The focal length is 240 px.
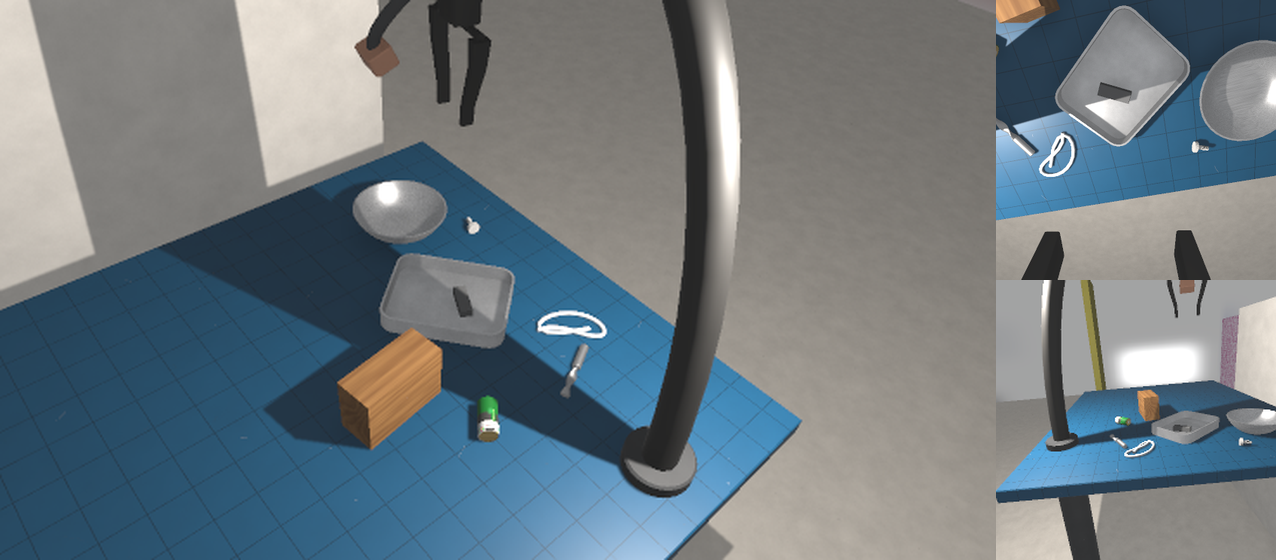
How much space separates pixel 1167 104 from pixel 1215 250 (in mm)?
1564

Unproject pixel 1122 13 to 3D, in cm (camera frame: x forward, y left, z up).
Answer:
(33.8, 2.0, 17.7)

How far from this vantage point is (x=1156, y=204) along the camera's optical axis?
1461 mm

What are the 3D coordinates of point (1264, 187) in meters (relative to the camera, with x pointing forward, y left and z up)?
(1.426, -0.742, -0.277)

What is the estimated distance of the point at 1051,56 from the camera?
0.363m

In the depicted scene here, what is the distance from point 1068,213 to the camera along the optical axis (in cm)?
147.7

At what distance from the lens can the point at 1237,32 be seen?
35.6cm

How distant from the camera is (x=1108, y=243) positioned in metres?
1.598

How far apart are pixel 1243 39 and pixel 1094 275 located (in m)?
1.831

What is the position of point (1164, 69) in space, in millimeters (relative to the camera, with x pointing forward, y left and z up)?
(373, -43, 108)

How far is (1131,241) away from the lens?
5.227 ft

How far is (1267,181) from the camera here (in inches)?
55.32

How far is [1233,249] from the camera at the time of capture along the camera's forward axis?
5.405ft

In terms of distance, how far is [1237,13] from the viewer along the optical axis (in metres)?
0.346

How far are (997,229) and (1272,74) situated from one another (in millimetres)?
1719
